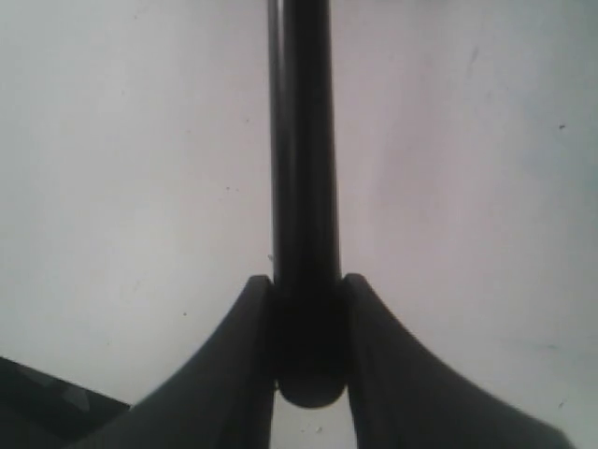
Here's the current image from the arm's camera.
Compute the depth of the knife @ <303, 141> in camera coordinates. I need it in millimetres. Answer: 108 millimetres
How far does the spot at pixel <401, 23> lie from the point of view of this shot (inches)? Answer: 5.6 inches
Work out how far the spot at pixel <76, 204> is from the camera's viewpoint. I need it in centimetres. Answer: 18.3 centimetres
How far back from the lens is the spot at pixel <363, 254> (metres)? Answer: 0.162 metres
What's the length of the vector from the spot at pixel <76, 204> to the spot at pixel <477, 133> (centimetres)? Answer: 15.0 centimetres
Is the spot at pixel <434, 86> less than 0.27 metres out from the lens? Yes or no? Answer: yes
